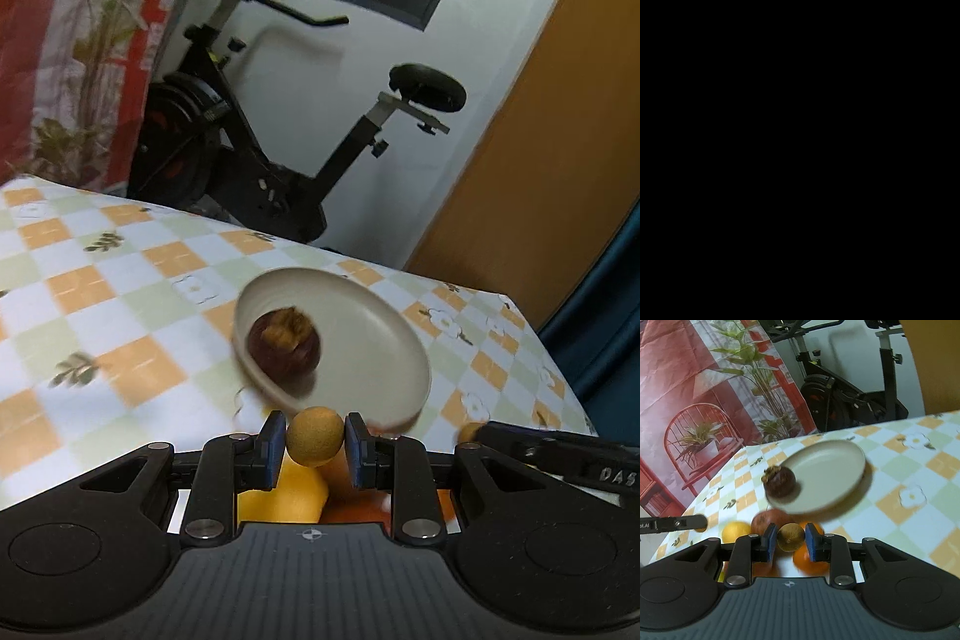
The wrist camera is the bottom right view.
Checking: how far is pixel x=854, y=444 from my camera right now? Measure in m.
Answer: 0.319 m
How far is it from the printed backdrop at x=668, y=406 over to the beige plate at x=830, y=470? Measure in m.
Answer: 0.867 m
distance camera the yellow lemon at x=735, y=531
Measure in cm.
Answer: 24.4 cm
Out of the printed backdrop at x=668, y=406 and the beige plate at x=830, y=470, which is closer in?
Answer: the beige plate
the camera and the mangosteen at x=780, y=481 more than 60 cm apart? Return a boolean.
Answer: false
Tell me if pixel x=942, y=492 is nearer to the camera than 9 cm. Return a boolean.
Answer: false
